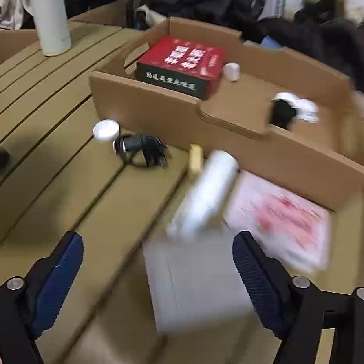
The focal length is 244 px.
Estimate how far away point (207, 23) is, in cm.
45.0
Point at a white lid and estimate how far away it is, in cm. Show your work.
Location: (106, 130)
Edges: (92, 131), (119, 131)
Apparent size = 119 - 92 = 27 px
Real size ~ 3.1 cm
Depth = focal length * real size / apparent size = 244 * 3.1 / 27 = 28.0 cm
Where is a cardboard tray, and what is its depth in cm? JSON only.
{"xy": [147, 100], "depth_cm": 22.6}
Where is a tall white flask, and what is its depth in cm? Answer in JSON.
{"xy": [46, 2], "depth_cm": 31.1}
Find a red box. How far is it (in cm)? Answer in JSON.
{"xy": [182, 65], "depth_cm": 30.3}
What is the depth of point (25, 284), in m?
0.07
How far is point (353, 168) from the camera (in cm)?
16.3
